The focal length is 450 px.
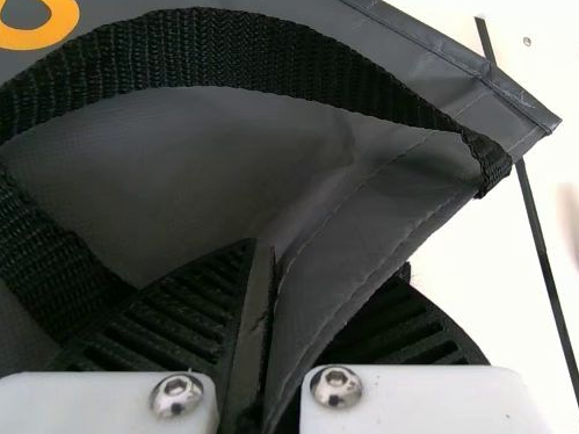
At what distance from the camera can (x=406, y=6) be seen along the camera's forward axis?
1.584ft

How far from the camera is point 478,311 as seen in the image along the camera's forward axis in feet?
1.41

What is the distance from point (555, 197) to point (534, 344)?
0.602 feet

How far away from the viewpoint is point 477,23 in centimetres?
53.5

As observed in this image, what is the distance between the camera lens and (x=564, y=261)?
1.669 ft

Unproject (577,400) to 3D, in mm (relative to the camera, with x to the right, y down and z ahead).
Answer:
(308, 197, 466)

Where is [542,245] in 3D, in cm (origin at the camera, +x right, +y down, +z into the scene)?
(28.7, 3.2, 49.7)

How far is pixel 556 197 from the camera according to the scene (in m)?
0.53

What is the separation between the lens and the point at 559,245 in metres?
0.51

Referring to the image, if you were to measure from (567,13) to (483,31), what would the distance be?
5.35 inches

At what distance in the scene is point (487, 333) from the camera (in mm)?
431

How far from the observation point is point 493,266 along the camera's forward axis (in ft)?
1.49

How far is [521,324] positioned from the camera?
1.488ft

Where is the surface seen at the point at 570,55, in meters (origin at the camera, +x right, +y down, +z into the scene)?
(0.402, -0.232, 0.619)

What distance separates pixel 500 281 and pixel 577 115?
0.30 m
